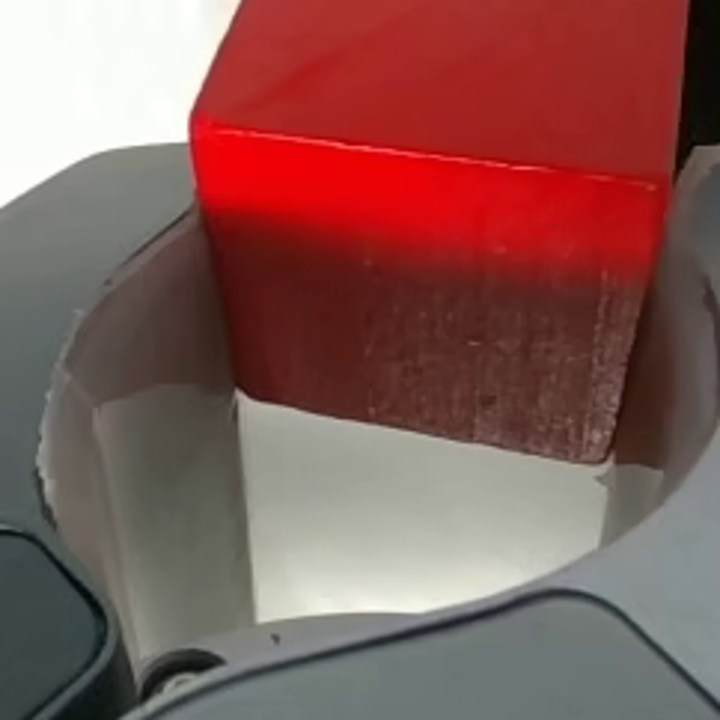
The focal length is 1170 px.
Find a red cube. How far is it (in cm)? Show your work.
Pixel: (435, 117)
Endpoints: (192, 147), (666, 186)
Size in pixels = √((666 − 192)² + (186 − 147)²) = 476 px
Physical size ≈ 3.9 cm
Distance = focal length × physical size / size in pixels = 1170 × 3.9 / 476 = 9.6 cm
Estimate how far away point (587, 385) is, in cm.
10.4
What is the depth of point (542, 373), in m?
0.105
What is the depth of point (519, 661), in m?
0.060
